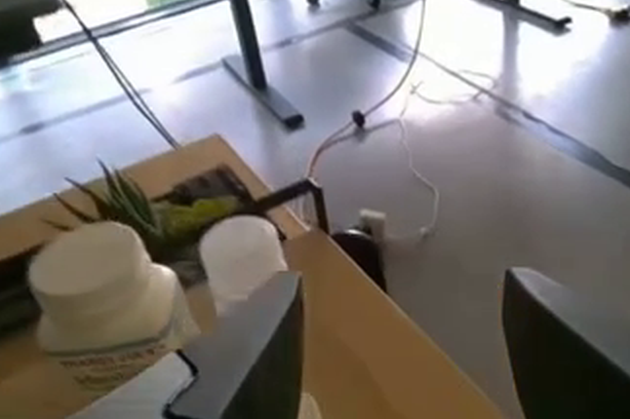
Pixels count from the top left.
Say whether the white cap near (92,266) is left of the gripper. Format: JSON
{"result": true}

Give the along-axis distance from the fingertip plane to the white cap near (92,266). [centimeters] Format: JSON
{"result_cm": 10.0}

